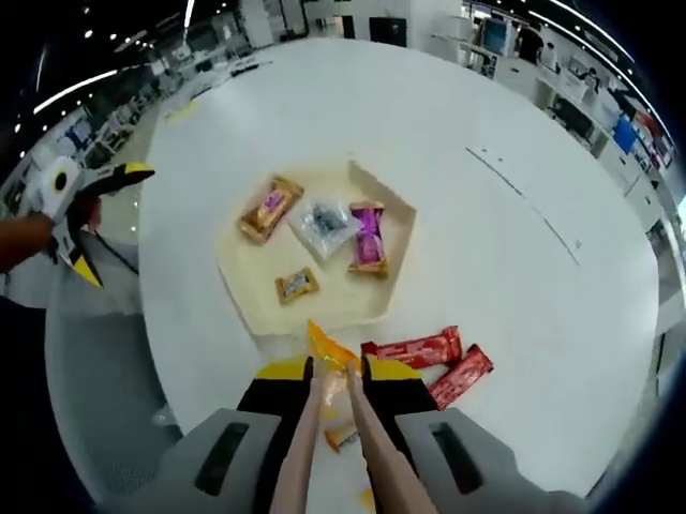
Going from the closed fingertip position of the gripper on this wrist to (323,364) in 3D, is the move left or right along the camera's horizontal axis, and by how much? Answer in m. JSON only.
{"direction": "left", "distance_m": 0.022}

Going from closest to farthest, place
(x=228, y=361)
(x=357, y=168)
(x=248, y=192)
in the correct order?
(x=228, y=361)
(x=357, y=168)
(x=248, y=192)

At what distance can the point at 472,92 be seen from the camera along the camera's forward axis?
438 mm

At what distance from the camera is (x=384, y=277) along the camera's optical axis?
0.22 meters

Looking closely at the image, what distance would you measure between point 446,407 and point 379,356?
8.3 centimetres

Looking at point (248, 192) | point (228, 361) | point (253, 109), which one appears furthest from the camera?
point (253, 109)

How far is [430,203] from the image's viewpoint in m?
0.27

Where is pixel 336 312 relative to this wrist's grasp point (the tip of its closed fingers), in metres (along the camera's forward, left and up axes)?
(0.086, 0.014, 0.004)

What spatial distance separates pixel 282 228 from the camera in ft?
0.86

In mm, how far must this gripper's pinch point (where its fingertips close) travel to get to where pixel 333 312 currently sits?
87

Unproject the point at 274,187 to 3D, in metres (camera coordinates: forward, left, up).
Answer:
(0.270, 0.081, 0.090)

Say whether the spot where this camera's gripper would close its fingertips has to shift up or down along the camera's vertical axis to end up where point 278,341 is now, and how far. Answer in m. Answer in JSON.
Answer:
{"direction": "down", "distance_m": 0.027}

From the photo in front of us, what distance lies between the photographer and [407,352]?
183 millimetres

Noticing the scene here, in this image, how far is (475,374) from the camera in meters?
0.16

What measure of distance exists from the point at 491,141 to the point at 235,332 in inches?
20.45

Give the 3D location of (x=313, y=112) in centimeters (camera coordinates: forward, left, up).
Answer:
(40.0, 5.3, 30.3)

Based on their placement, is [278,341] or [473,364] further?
[278,341]

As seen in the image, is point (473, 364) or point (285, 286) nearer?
point (473, 364)

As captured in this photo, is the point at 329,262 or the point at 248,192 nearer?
the point at 329,262

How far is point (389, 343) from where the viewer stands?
0.20 meters

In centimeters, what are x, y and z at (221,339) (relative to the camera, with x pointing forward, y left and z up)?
(21.5, 13.0, -9.0)

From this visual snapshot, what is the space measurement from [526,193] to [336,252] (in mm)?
323

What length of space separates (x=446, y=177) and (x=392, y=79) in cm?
42.3

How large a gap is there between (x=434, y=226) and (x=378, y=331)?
139mm

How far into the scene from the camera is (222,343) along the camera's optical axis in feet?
0.70

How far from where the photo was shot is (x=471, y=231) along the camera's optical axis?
9.60 inches

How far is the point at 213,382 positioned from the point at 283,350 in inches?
3.70
